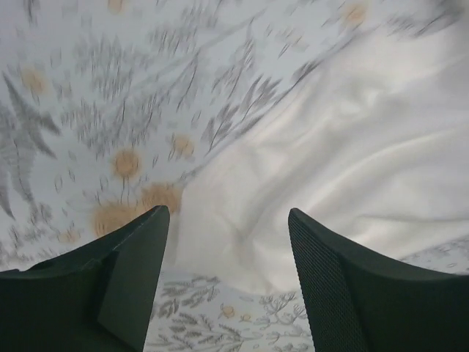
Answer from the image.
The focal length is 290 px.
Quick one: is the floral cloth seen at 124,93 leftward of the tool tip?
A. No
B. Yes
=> B. Yes
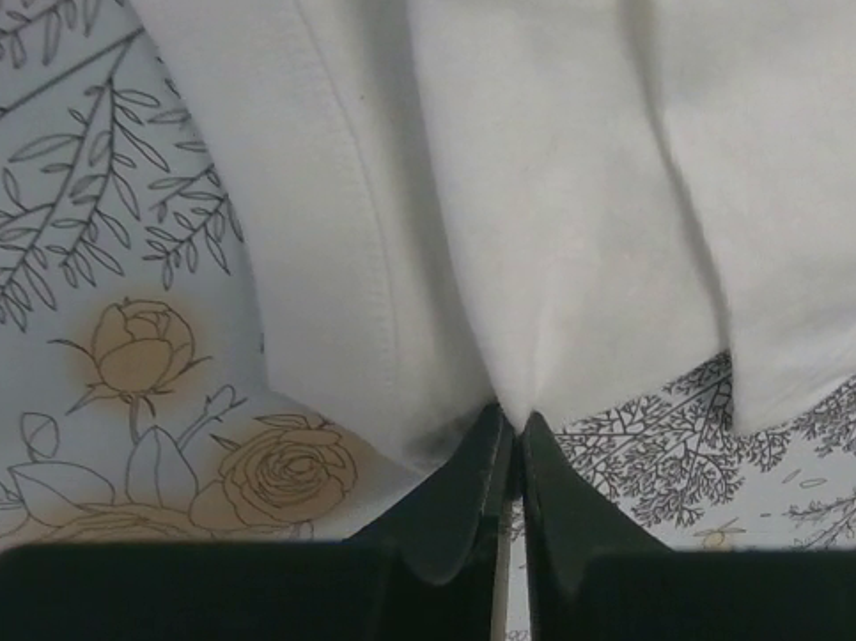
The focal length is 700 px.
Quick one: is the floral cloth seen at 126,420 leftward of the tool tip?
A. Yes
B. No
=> A. Yes
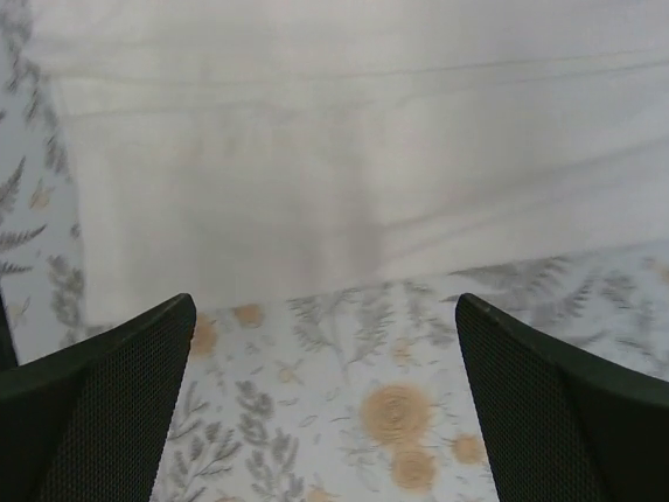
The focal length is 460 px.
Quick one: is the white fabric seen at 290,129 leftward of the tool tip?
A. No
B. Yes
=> B. Yes
